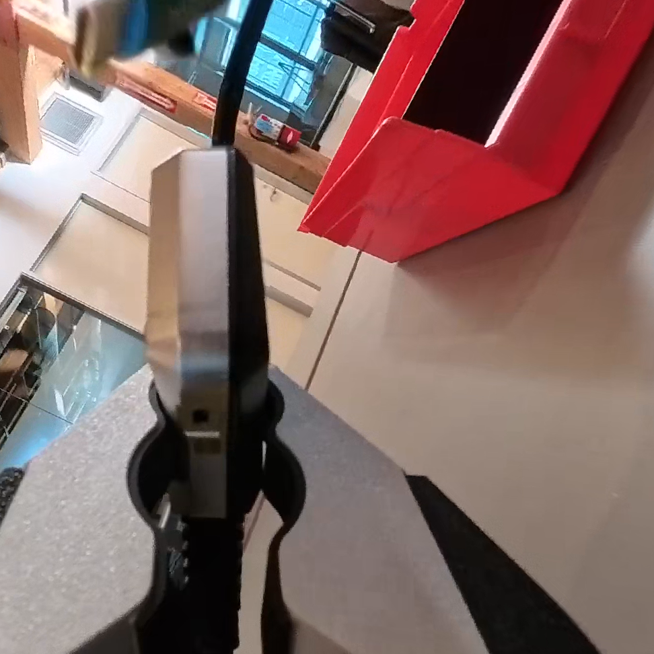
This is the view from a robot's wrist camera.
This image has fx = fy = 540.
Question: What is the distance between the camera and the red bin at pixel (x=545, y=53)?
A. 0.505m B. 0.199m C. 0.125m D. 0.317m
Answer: D

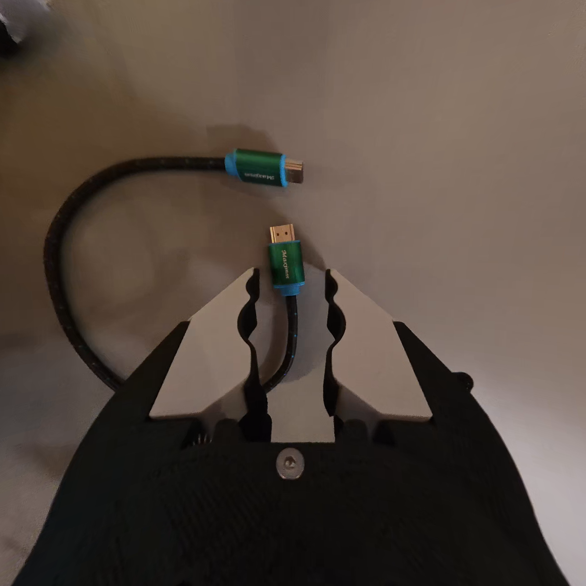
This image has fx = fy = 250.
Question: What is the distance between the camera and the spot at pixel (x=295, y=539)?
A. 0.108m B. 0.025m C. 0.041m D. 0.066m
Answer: C

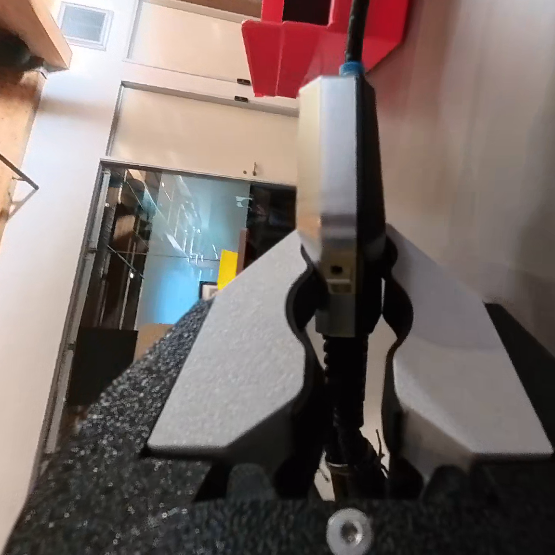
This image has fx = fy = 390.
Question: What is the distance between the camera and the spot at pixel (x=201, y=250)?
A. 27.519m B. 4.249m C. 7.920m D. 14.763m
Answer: B

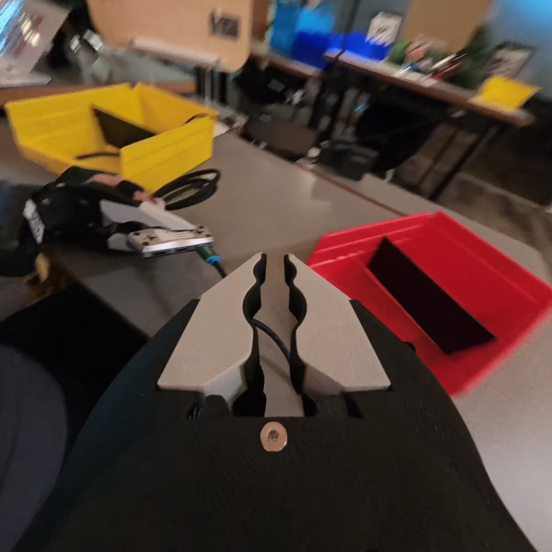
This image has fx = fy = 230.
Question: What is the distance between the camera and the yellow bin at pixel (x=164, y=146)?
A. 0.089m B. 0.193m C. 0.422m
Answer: C

